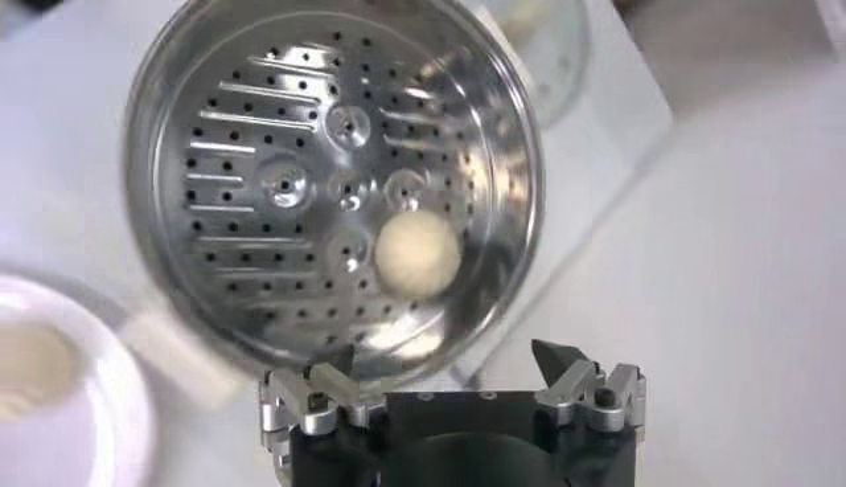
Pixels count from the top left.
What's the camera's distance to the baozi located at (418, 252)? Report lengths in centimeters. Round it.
I'd say 36cm.

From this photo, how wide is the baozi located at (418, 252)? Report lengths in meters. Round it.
Around 0.08m across.

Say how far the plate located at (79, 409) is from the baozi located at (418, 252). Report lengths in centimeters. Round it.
Estimated: 36cm.

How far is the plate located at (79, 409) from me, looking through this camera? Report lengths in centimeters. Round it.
I'd say 41cm.

